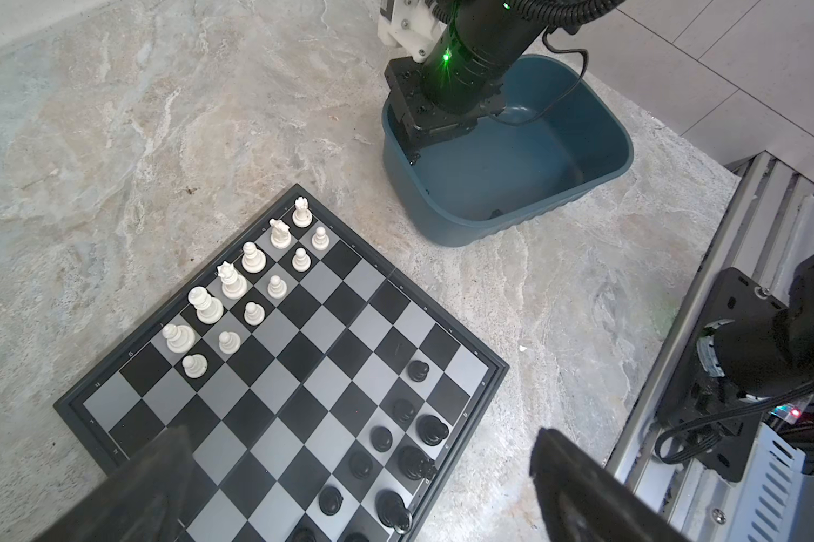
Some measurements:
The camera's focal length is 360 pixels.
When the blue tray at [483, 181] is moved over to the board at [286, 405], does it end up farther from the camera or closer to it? Closer
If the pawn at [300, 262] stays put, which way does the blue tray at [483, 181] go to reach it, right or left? Left
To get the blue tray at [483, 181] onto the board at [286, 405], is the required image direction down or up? Down
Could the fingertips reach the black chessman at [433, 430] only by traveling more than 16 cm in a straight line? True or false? True
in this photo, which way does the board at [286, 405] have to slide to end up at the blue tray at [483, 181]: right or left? Right
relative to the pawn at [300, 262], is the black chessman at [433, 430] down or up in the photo Down
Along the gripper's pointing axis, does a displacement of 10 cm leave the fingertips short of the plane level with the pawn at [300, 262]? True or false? True
